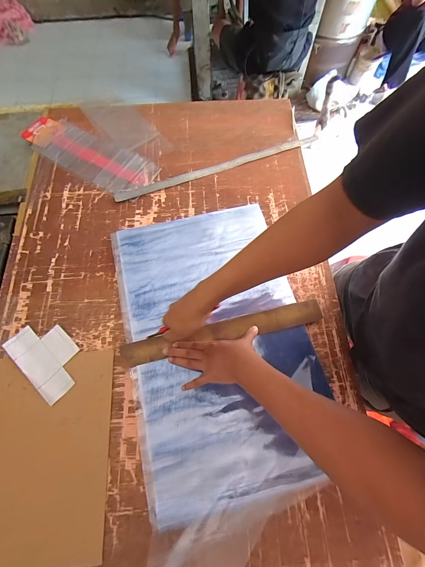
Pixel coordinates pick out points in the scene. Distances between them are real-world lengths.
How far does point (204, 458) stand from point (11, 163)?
3.085ft

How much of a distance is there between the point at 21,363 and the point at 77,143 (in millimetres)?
609

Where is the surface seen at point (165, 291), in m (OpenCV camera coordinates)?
(-0.106, 0.017, 0.581)

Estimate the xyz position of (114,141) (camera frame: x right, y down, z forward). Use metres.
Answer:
(-0.287, -0.416, 0.752)

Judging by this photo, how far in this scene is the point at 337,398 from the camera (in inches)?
20.55

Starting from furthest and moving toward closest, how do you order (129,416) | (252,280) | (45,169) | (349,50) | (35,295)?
(349,50) > (45,169) > (35,295) > (129,416) > (252,280)

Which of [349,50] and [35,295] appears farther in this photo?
[349,50]

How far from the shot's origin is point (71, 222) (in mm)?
665

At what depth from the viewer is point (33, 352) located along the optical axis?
537 mm

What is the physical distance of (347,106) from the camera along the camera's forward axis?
1822 millimetres

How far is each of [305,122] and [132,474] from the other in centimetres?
244.4

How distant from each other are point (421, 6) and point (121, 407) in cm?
299.1

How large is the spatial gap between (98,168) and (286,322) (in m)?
0.66

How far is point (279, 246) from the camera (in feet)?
1.25

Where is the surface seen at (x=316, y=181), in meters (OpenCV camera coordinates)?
(0.887, -0.875, 2.199)

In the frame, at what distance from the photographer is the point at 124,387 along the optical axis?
0.52 m

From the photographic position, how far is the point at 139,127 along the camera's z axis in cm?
78.0

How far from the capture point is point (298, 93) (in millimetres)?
2119

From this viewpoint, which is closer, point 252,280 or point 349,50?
point 252,280

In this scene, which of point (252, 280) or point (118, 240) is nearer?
point (252, 280)

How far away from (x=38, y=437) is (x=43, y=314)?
0.24 m

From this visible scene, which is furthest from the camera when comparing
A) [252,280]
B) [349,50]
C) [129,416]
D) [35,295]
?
[349,50]

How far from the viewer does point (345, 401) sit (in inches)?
20.62
